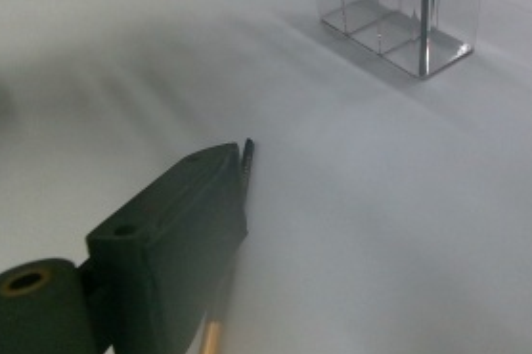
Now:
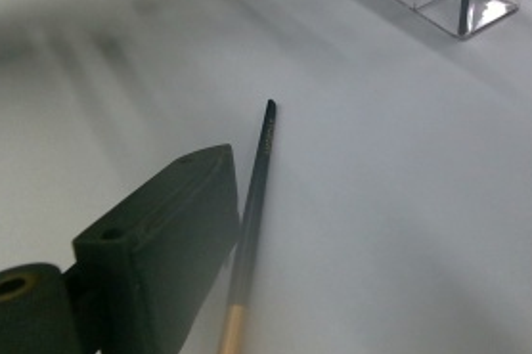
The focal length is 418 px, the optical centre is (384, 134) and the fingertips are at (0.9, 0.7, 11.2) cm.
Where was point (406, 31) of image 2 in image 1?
[373, 74]
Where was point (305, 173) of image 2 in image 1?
[280, 201]
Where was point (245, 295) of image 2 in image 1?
[224, 312]
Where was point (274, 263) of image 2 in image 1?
[251, 282]
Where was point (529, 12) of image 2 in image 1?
[482, 54]
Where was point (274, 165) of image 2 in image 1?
[252, 195]
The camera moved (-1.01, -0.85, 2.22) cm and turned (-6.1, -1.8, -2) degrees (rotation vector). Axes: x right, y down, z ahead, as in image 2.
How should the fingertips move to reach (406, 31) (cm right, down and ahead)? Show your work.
In image 1: (373, 74)
Lens distortion: small
Corrected for the turn = (373, 74) rotated by (6.1, 1.8, 2) degrees = (389, 28)
Shift in x = 389 − 406 = -17 px
Pixels from centre = 389 − 384 = 5 px
Depth = (focal length × move right − pixels from centre × move ahead) ÷ shift = (418 × (-1.01) − 5 × 2.22) ÷ (-17) = (-422.18 − 11.1) ÷ (-17) = -433.28 ÷ (-17) = 25.5 cm
Right of the camera = (x − centre x) × depth ÷ focal length = (406 − 384) × 25.5 ÷ 418 = 1.3 cm
Down from the camera = (y − centre y) × depth ÷ focal length = (31 − 134) × 25.5 ÷ 418 = -6.3 cm
From the fingertips = (right, down, depth) − fingertips = (1.3, -6.3, 25.5) − (0.9, 0.7, 11.2) = (0.4, -7.0, 14.3) cm
Is that point where the fingertips would close? no
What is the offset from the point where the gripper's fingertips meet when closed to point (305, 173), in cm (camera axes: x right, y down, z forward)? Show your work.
In image 1: (280, 201)
Lens distortion: small
Corrected for the turn = (280, 201) rotated by (6.1, 1.8, 2) degrees = (293, 152)
Shift in y = 152 − 173 = -21 px
Pixels from centre = 152 − 134 = 18 px
Depth = (focal length × move down − pixels from centre × move ahead) ÷ shift = (418 × (-0.85) − 18 × 2.22) ÷ (-21) = (-355.3 − 39.96) ÷ (-21) = -395.26 ÷ (-21) = 18.8 cm
Right of the camera = (x − centre x) × depth ÷ focal length = (305 − 384) × 18.8 ÷ 418 = -3.6 cm
Down from the camera = (y − centre y) × depth ÷ focal length = (173 − 134) × 18.8 ÷ 418 = 1.8 cm
From the fingertips = (right, down, depth) − fingertips = (-3.6, 1.8, 18.8) − (0.9, 0.7, 11.2) = (-4.5, 1.1, 7.6) cm
Is that point where the fingertips would close? no
